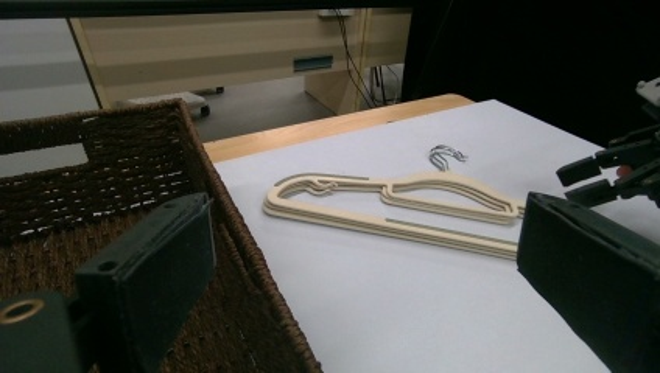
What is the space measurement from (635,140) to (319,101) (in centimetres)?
192.9

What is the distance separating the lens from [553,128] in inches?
24.54

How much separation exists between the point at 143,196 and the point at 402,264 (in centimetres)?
28.2

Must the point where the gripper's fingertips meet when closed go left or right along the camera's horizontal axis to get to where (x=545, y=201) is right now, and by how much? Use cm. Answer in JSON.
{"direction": "right", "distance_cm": 4.4}

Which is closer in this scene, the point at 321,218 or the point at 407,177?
the point at 321,218

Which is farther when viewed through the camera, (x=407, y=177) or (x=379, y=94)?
(x=379, y=94)

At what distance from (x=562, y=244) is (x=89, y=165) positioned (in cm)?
37.5

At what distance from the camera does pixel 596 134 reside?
3.261 ft

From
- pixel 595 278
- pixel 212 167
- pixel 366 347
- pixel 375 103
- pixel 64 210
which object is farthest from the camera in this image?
pixel 375 103

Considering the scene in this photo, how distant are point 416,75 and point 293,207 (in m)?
1.426

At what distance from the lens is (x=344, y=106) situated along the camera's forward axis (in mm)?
1966

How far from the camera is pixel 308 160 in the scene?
0.478 m

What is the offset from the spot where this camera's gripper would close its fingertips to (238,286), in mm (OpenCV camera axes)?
(-74, 64, 123)

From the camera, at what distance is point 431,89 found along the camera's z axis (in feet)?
5.232

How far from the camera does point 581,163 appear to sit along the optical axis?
1.243 ft

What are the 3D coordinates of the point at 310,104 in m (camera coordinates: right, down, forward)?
(-0.118, -0.516, 2.149)

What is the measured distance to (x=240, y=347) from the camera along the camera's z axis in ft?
0.821

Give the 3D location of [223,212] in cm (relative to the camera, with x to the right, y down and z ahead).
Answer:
(-6.6, 1.7, 21.2)

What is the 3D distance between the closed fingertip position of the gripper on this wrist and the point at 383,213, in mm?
290

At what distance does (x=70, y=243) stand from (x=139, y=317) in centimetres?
33.6

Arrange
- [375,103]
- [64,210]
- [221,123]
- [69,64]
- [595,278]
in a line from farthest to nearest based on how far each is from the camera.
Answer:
[375,103] > [221,123] > [69,64] > [64,210] > [595,278]

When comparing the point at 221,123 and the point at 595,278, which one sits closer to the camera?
the point at 595,278

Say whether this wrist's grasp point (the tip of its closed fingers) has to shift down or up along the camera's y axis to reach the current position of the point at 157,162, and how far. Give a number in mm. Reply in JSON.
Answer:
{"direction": "up", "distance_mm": 31}

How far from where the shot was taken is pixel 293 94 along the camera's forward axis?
2.276 m

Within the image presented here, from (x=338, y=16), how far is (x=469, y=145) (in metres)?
1.246

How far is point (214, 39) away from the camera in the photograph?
135.4cm

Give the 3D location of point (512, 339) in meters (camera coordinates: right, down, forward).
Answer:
(0.151, 0.127, 0.275)
